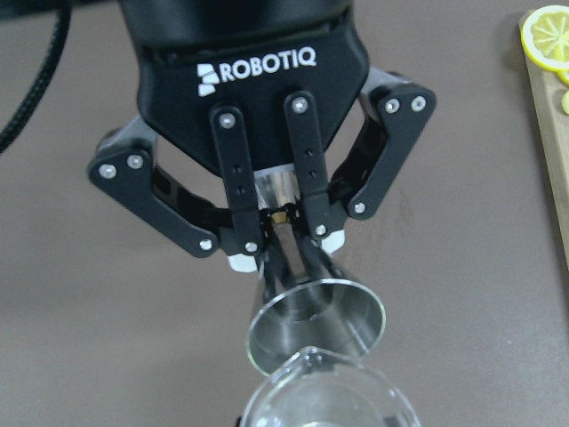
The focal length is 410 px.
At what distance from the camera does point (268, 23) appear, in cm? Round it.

12 cm.

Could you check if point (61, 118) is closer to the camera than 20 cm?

No.

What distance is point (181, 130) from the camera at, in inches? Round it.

5 in.

